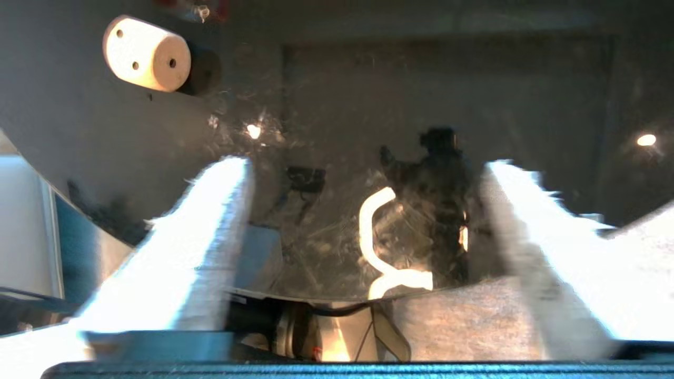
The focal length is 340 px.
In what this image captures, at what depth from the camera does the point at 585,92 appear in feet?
0.82

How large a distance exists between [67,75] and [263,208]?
0.944 ft

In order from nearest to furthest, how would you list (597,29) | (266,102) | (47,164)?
(597,29), (266,102), (47,164)

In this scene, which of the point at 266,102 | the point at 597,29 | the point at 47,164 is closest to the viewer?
the point at 597,29

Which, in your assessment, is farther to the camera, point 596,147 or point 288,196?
point 288,196

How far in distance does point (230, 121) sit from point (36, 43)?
0.916ft

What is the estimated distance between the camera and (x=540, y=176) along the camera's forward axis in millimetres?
263

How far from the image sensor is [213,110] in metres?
0.34

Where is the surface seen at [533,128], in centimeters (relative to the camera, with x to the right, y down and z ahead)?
(15.2, -5.0, 26.3)

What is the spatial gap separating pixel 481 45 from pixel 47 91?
47.7 centimetres

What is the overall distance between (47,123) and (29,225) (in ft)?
1.90

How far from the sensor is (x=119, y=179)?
1.258ft

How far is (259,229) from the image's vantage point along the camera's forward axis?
13.24 inches

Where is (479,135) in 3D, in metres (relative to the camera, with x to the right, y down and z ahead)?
(0.115, -0.047, 0.274)

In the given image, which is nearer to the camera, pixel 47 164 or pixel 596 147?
pixel 596 147

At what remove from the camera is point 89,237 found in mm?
1027

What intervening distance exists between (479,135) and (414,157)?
5.5 cm

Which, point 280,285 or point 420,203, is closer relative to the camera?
point 420,203

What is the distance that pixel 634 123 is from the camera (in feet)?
0.80

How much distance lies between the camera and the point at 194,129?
0.35 metres

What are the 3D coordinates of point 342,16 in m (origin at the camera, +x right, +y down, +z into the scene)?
(0.004, -0.155, 0.297)

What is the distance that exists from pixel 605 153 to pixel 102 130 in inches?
19.11

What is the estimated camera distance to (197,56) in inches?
13.40
